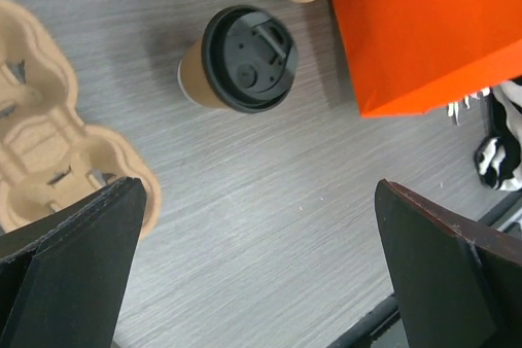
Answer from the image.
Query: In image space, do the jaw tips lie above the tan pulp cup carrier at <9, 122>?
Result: No.
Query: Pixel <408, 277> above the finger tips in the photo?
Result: No.
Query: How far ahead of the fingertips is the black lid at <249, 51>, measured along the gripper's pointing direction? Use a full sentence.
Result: Looking down the gripper's axis, the fingertips are behind the black lid at <249, 51> by 17.6 cm.
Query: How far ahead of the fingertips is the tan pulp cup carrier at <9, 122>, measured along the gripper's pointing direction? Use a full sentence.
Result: Looking down the gripper's axis, the fingertips are behind the tan pulp cup carrier at <9, 122> by 11.7 cm.
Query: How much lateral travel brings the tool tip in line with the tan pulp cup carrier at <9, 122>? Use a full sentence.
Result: The off-center distance of the tan pulp cup carrier at <9, 122> from the gripper centerline is 18.5 cm to the left.
